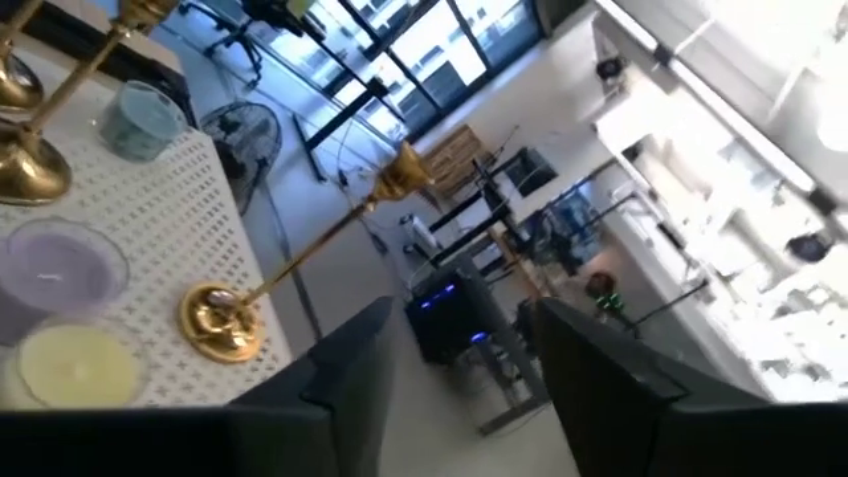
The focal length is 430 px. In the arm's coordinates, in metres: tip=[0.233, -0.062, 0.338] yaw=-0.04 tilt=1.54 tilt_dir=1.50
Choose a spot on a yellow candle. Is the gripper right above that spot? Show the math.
Yellow candle: at (72, 370)
Spot straight below the gripper: below the picture
Gap right in the picture ≈ -0.063 m
Gap up in the picture ≈ 0.055 m
Picture right, in the arm's axes = (cos(yaw), sin(yaw)) = (cos(-0.04), sin(-0.04)) = (0.999, -0.040)
Picture up, in the arm's axes = (-sin(yaw), cos(yaw)) = (0.040, 0.999)
Move = gap right · picture right + gap up · picture up = -0.063 · (0.999, -0.040) + 0.055 · (0.040, 0.999) = (-0.061, 0.057) m
New position = tip + move = (0.233, -0.062) + (-0.061, 0.057) = (0.172, -0.005) m
Length of the move = √((-0.061)² + 0.057²) = 0.083 m
Lined up (within 0.02 m)? 0.083 ≥ 0.02, so no
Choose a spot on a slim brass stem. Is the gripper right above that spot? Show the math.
Slim brass stem: at (119, 32)
Spot straight below the gripper: below the picture
Gap right in the picture ≈ -0.175 m
Gap up in the picture ≈ 0.160 m
Picture right, in the arm's axes = (cos(yaw), sin(yaw)) = (cos(-0.04), sin(-0.04)) = (0.999, -0.040)
Picture up, in the arm's axes = (-sin(yaw), cos(yaw)) = (0.040, 0.999)
Move = gap right · picture right + gap up · picture up = -0.175 · (0.999, -0.040) + 0.160 · (0.040, 0.999) = (-0.168, 0.167) m
New position = tip + move = (0.233, -0.062) + (-0.168, 0.167) = (0.065, 0.105) m
Length of the move = √((-0.168)² + 0.167²) = 0.237 m
Lined up (within 0.02 m)? 0.237 ≥ 0.02, so no
